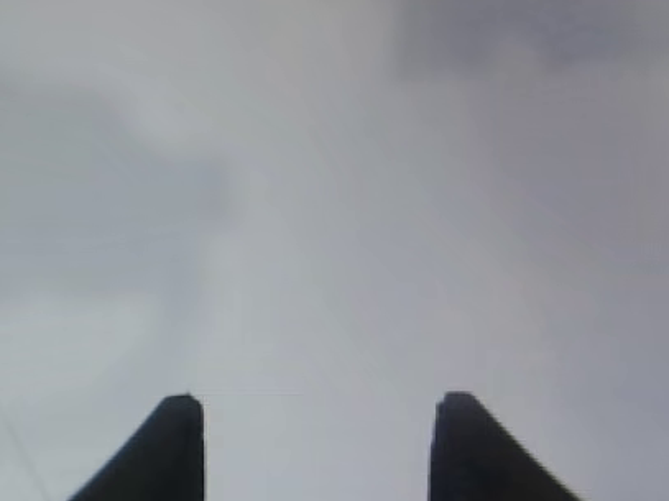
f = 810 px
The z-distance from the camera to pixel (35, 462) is 248mm.
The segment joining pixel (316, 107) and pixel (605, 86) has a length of 90mm.
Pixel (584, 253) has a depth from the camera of 259mm.
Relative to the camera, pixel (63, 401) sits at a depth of 247mm.
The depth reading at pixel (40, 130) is 237mm.
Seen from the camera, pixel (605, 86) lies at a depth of 253mm.
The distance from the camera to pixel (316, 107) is 245mm.
